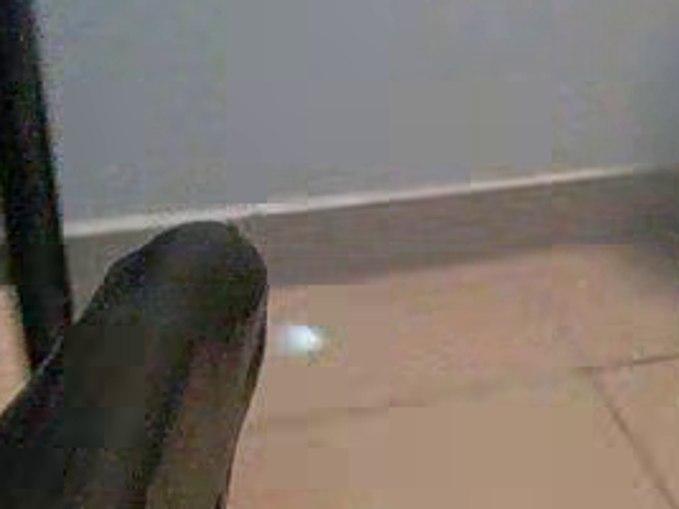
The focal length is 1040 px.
Ranking the surface at (464, 367) and the surface at (192, 423) by distance from the camera, which comes out farther?
surface at (464, 367)
Report the point-to-point distance between the surface at (492, 311) and the surface at (464, 367). Answer in cm. Number only.
8.2
Is the distance from the camera to the surface at (176, 367) smaller than the distance from the camera to the surface at (573, 64)? Yes or no?
Yes
I'd like the distance from the camera to the surface at (492, 311). Answer in cm. Number only.
100.0
Is it more than 160cm from the camera to the surface at (286, 39)? Yes or no?
No
What depth would a depth sensor at the camera report for the surface at (560, 400)? Answer in cm. Number only.
91.4
